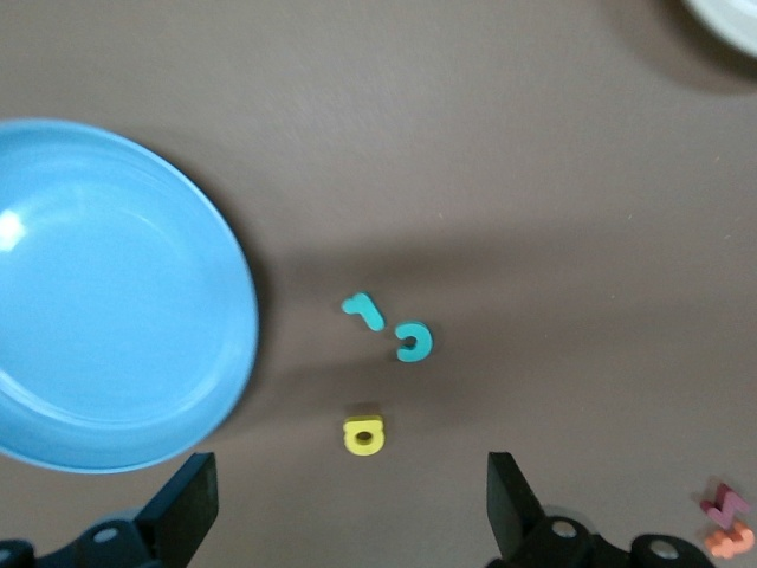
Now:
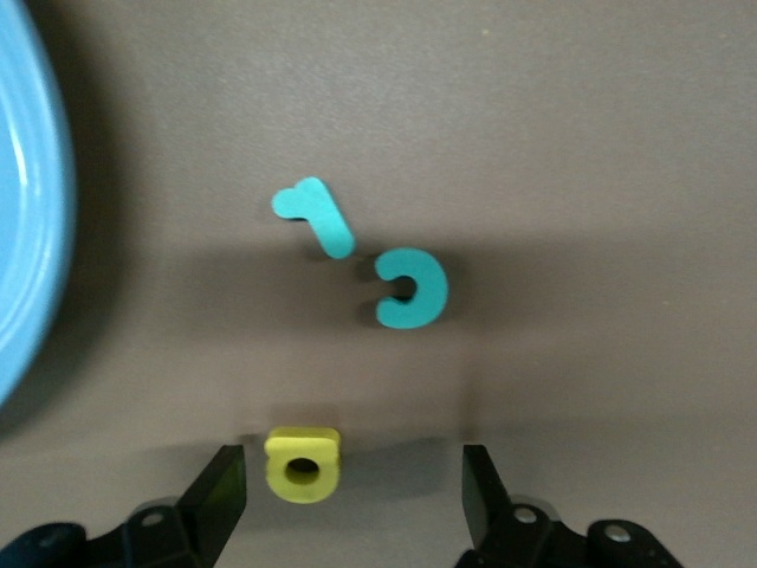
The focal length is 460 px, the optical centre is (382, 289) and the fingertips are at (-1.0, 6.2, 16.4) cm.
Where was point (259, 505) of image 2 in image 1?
[340, 460]
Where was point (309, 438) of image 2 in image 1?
[367, 421]
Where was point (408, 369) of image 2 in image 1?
[416, 381]
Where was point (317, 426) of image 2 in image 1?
[370, 414]
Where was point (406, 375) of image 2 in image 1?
[415, 384]
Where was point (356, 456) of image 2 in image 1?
[392, 428]
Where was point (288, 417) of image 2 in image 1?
[354, 409]
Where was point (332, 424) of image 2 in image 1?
[378, 412]
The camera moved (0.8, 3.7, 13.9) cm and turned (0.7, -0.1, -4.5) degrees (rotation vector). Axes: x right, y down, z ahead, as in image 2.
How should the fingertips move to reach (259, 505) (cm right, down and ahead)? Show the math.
In image 1: (340, 460)
Lens distortion: small
Without the rotation = (340, 460) rotated by (-0.7, 0.1, 4.5) degrees = (327, 463)
Parallax in x = 327 - 259 = 68 px
Pixels from centre = 327 - 382 = -55 px
Depth = (focal length * move right - pixels from centre * move ahead) / parallax = (460 * 0.8 - (-55) * 13.9) / 68 = (368 - (-764.5)) / 68 = 1132.5 / 68 = 16.7 cm
Right of the camera = (x - centre x) * depth / focal length = (259 - 382) * 16.7 / 460 = -4.5 cm
Down from the camera = (y - centre y) * depth / focal length = (505 - 289) * 16.7 / 460 = 7.8 cm
Offset = (right, down, depth) - fingertips = (-4.5, 7.8, 16.7) - (-1.0, 6.2, 16.4) = (-3.5, 1.6, 0.3) cm
Between the fingers? maybe
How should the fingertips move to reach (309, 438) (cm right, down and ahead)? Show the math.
In image 1: (367, 421)
Lens distortion: small
Without the rotation = (367, 421) rotated by (-0.7, 0.1, 4.5) degrees = (357, 426)
Parallax in x = 357 - 309 = 48 px
Pixels from centre = 357 - 382 = -25 px
Depth = (focal length * move right - pixels from centre * move ahead) / parallax = (460 * 0.8 - (-25) * 13.9) / 48 = (368 - (-347.5)) / 48 = 715.5 / 48 = 14.9 cm
Right of the camera = (x - centre x) * depth / focal length = (309 - 382) * 14.9 / 460 = -2.4 cm
Down from the camera = (y - centre y) * depth / focal length = (438 - 289) * 14.9 / 460 = 4.8 cm
Offset = (right, down, depth) - fingertips = (-2.4, 4.8, 14.9) - (-1.0, 6.2, 16.4) = (-1.4, -1.4, -1.5) cm
Between the fingers? maybe
